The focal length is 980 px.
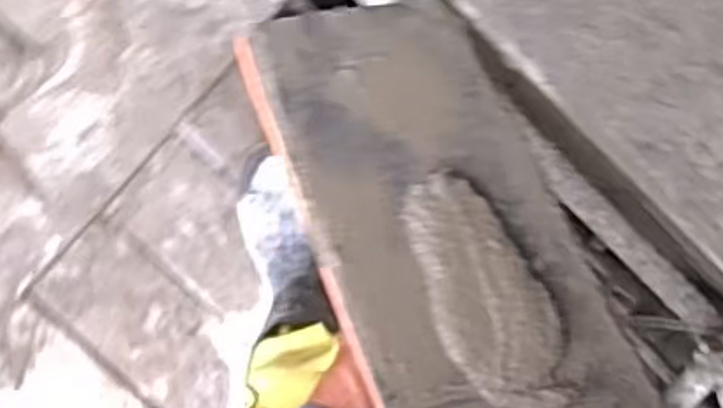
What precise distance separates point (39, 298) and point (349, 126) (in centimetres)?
98.5

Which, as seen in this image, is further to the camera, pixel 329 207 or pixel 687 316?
pixel 687 316

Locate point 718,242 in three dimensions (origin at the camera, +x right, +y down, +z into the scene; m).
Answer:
(0.494, 0.052, 1.319)

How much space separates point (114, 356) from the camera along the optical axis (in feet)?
4.604

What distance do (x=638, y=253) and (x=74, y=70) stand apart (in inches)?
33.98

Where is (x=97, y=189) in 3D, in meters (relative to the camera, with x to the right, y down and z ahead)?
(-0.357, -0.017, 1.378)

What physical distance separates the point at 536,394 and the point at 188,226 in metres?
0.959

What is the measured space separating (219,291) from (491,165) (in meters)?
0.890

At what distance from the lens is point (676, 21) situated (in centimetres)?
127.4

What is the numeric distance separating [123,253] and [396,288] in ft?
3.131

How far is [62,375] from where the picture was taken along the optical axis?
1.413m

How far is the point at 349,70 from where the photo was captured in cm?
55.8

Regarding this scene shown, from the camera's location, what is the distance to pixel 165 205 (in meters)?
1.391

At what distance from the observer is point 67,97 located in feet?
4.487

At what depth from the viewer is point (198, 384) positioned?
55.46 inches

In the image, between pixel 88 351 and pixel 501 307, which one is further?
pixel 88 351

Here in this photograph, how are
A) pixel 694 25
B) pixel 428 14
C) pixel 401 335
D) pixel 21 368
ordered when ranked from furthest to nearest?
pixel 21 368
pixel 694 25
pixel 428 14
pixel 401 335

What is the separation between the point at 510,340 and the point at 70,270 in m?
1.018

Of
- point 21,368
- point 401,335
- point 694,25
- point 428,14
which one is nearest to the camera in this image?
point 401,335

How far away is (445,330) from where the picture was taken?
49.8cm

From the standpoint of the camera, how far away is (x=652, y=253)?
59.32 inches

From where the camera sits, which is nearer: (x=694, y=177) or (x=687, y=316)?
(x=694, y=177)

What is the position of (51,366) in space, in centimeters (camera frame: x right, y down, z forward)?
(-43.4, 23.1, 141.4)
